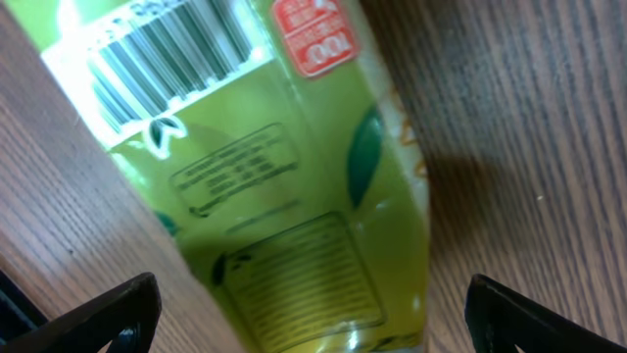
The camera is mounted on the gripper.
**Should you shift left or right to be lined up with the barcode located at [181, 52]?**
Left

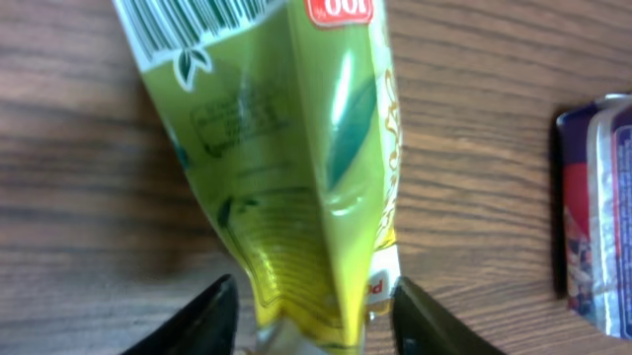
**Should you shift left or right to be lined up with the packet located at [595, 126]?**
Right

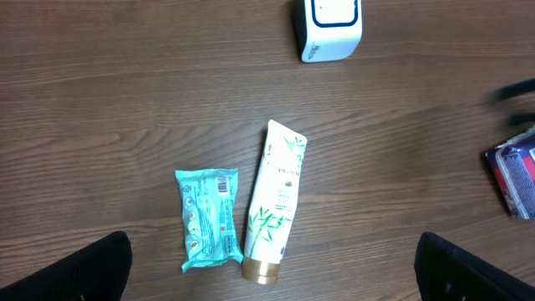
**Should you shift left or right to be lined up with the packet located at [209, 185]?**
Left

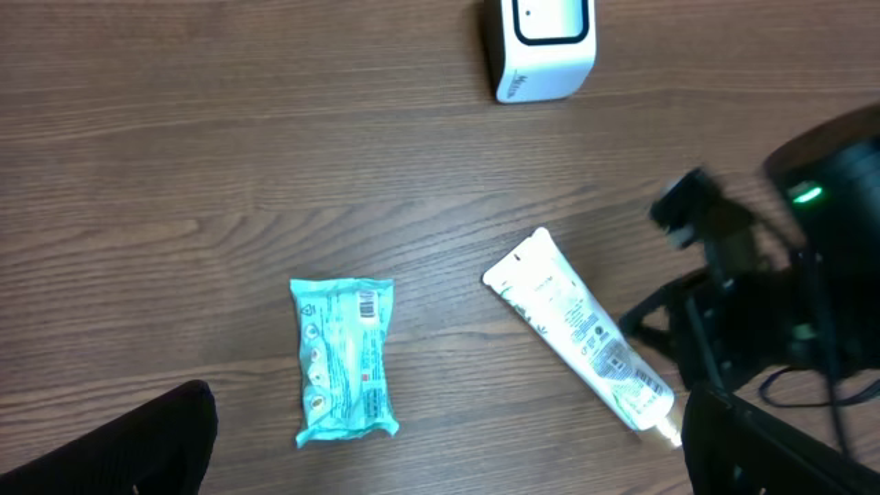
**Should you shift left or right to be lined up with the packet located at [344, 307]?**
Left

